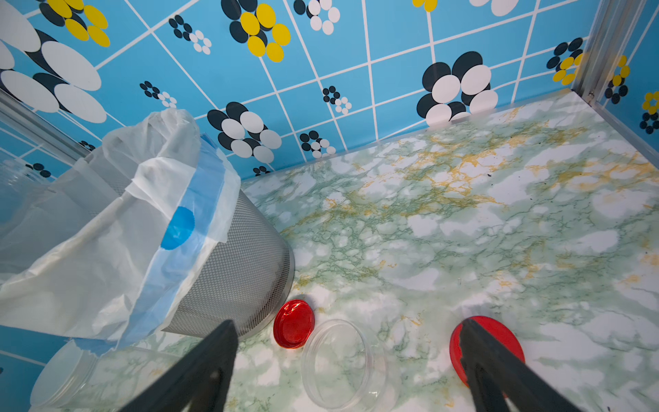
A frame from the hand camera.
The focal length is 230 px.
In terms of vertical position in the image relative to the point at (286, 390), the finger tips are further up.
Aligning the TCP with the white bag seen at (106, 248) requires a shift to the left.
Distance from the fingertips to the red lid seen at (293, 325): 30cm.
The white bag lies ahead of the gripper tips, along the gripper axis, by 8cm.
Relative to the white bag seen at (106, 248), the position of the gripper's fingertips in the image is lower.
